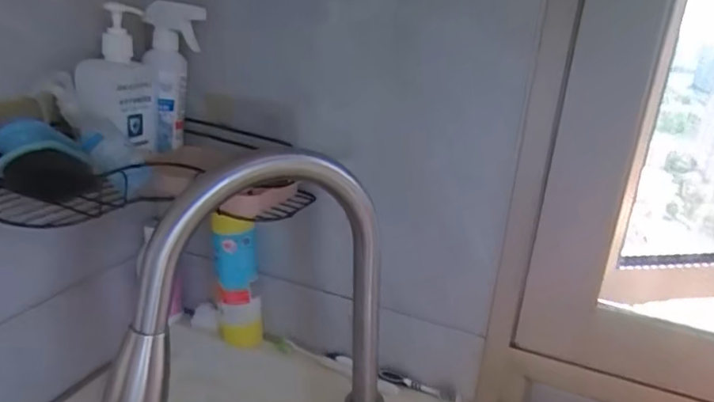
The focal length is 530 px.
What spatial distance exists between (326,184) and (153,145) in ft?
0.992

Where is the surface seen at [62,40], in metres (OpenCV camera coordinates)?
(-0.320, -0.174, 0.580)

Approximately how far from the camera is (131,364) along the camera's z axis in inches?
16.40

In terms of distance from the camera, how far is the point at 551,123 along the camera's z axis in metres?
0.571

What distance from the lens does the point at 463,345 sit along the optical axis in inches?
26.16

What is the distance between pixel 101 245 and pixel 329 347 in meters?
0.337

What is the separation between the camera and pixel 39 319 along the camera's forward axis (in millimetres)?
669

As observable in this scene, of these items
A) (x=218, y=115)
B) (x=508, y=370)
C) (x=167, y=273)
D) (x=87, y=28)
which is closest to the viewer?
(x=167, y=273)

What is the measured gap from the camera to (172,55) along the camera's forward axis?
66.4cm

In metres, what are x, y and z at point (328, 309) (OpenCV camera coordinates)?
(-0.040, 0.150, 0.745)

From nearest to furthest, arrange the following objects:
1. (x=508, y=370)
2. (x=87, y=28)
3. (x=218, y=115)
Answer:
(x=87, y=28)
(x=508, y=370)
(x=218, y=115)

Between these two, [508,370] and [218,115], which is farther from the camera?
[218,115]

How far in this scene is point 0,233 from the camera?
0.561 m

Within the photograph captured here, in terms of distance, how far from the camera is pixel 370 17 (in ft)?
2.110

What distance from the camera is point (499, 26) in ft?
2.198

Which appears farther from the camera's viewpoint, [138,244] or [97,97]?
[138,244]

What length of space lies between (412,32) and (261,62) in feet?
0.659

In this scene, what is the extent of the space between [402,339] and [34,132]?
47.4 cm

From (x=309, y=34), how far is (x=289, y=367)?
17.75 inches

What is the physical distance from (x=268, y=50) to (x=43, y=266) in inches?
14.96

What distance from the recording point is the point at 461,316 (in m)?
0.658

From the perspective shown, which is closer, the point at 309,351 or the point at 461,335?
the point at 461,335

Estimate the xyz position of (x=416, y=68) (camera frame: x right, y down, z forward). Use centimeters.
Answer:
(8.5, -19.0, 76.4)
